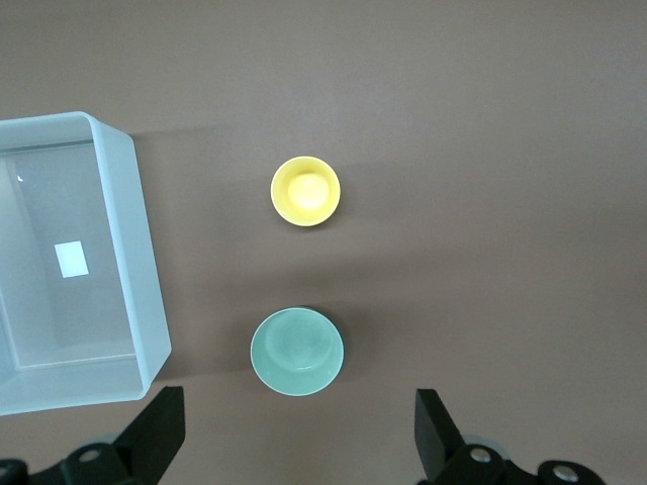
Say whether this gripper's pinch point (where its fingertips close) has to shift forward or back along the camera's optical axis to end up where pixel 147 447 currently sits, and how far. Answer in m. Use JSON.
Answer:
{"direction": "back", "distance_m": 0.046}

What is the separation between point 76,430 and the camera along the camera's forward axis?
56.4 cm

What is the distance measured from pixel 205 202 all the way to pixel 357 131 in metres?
0.22

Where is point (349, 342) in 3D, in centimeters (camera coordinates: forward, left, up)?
(54.8, -3.2, -13.3)

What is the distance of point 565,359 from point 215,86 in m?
0.61

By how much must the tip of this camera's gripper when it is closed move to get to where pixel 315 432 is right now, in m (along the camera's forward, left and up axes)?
(0.405, 0.005, -0.210)

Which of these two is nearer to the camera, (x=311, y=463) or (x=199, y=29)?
(x=199, y=29)

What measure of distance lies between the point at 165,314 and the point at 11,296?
0.686ft

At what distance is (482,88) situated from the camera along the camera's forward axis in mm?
497

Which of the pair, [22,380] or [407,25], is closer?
[407,25]

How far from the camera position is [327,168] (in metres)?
0.46

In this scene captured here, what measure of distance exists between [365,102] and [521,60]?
204mm

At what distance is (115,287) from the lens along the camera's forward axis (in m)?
0.53

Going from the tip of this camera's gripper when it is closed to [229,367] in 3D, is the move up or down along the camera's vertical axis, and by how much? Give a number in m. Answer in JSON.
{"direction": "down", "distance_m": 0.108}

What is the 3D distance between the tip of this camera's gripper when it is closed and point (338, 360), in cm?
36.5

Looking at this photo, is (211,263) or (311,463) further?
(311,463)

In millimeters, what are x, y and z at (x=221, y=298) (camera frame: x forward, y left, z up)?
(536, 143, -71)

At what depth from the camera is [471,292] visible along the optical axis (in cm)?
53.8

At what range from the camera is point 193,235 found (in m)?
0.52

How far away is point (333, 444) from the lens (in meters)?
0.57

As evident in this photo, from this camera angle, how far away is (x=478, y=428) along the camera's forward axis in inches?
22.49

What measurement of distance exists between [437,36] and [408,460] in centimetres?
58.8

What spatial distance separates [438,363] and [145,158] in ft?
1.59

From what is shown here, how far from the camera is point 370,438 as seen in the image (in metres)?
0.57

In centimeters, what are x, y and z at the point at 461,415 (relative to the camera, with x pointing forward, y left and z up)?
(56.7, -19.6, -24.6)
